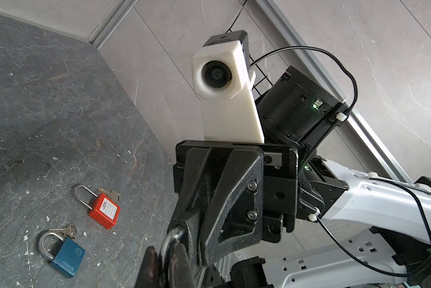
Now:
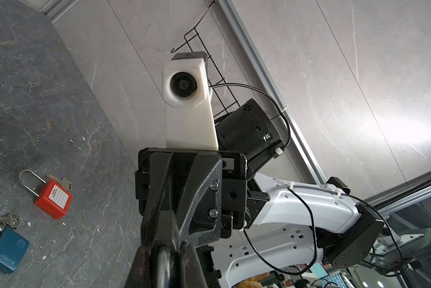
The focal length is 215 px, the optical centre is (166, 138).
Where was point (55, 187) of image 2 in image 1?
[105, 199]
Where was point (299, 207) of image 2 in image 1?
moved
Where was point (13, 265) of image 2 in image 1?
[72, 271]
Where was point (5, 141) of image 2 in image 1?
[63, 161]
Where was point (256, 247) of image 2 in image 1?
[315, 261]
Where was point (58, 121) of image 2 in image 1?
[106, 138]
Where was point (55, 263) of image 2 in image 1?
[108, 270]
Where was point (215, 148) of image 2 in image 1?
moved
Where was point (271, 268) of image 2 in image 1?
[340, 286]
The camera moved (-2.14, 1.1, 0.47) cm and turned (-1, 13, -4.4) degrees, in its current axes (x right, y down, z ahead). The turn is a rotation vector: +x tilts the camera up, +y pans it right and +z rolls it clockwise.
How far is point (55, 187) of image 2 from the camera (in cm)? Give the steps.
In image 1: (105, 199)
Lens distortion: small, but non-square pixels can throw off triangulation
Depth by eye ≈ 34.5 cm
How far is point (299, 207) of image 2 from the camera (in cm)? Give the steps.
In image 1: it moved, so can't triangulate
Depth by eye ≈ 32.1 cm
